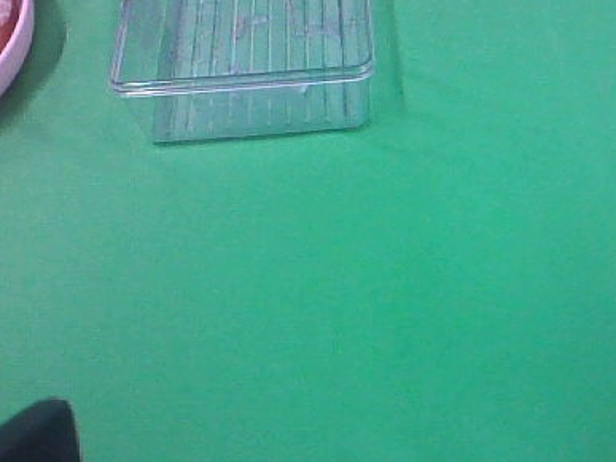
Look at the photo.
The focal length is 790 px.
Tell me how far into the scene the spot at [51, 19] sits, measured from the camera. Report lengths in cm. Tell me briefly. Looks like 50.9 cm.
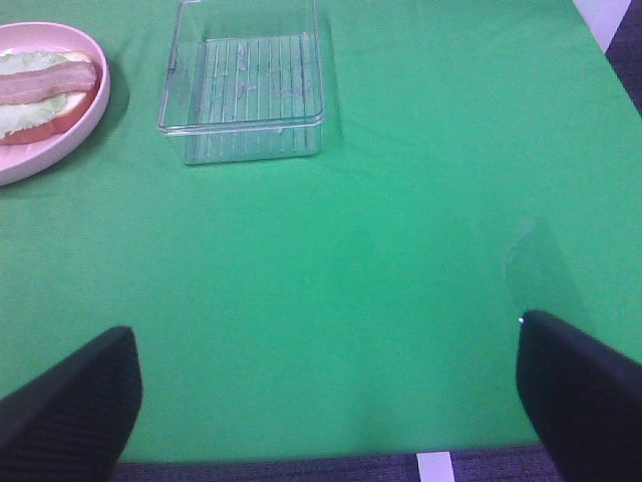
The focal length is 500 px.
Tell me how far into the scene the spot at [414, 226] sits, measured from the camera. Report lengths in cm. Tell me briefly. Looks like 38.6 cm.
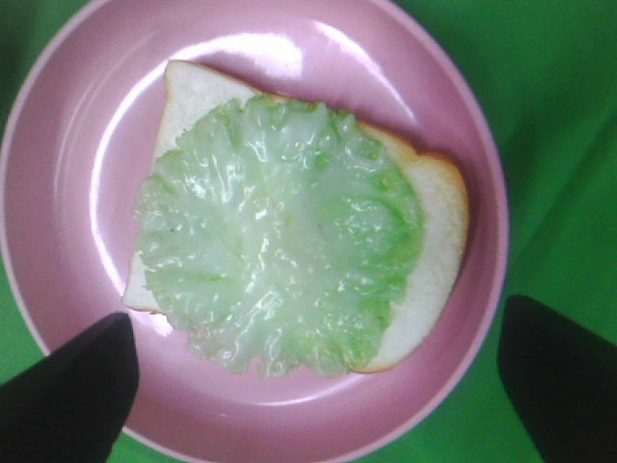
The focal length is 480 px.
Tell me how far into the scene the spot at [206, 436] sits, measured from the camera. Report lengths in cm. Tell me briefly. Looks like 22.2 cm.
